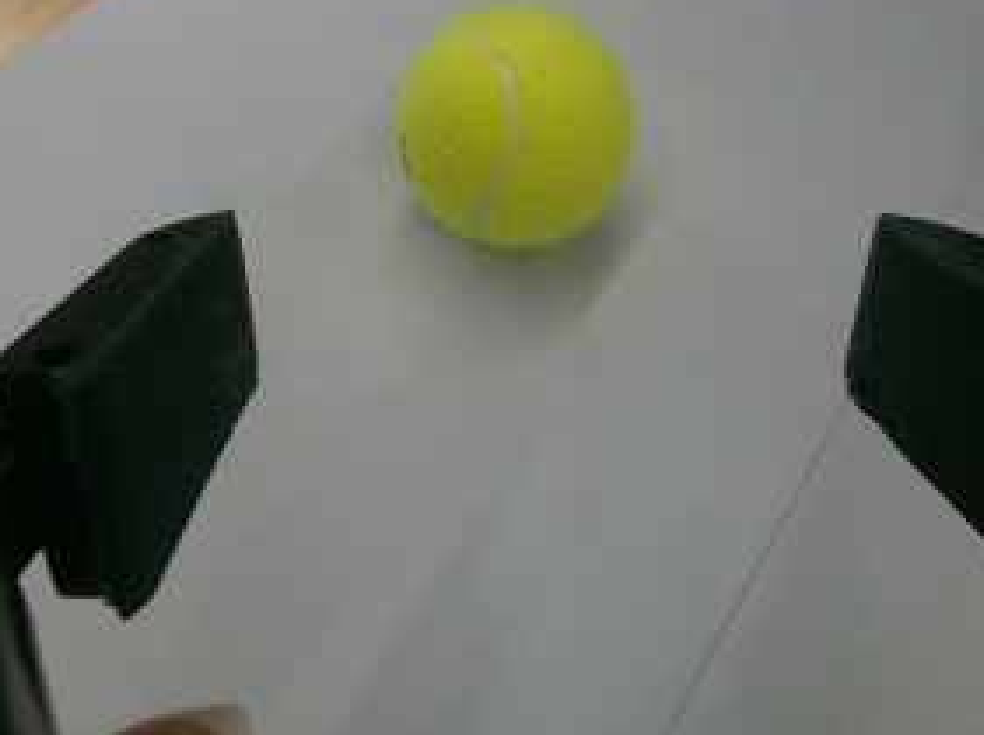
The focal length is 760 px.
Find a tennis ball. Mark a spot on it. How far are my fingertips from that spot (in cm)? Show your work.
Where the fingertips would meet: pixel (537, 289), depth ≈ 10.8 cm
Tennis ball: pixel (516, 99), depth ≈ 18.7 cm
Forward = object depth − fingertip depth = 18.7 − 10.8 = 7.9 cm
Right of the fingertips ≈ -0.2 cm
Down from the fingertips ≈ -5.0 cm
Total distance = √(forward² + right² + down²) = √(7.9² + (-0.2)² + (-5.0)²) = 9.4 cm
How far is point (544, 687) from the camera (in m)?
0.175
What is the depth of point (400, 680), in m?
0.175
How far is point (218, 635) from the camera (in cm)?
17.8
